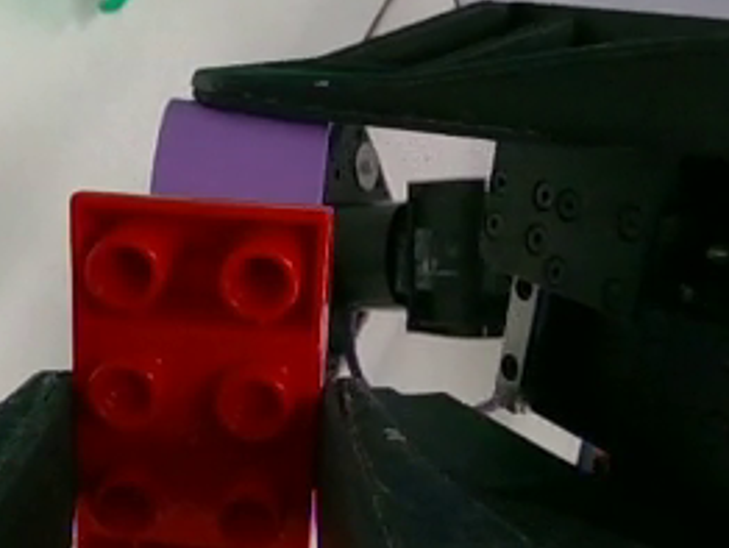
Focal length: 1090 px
The estimated depth of the point at <132, 143> from the camera is 49 cm.
Of the point at <243, 235> and the point at <198, 20>, the lower depth value goes to the point at <243, 235>.
The range from the camera to the point at <159, 282> is 12 cm.
The point at <363, 335> sits 70 cm from the camera.
Along the camera's viewing axis, the point at <543, 193> is 25 cm out.
Looking through the camera, the point at <627, 374> is about 23 cm away.
Between the point at <627, 374> and the point at <363, 335>, the distance is 48 cm.
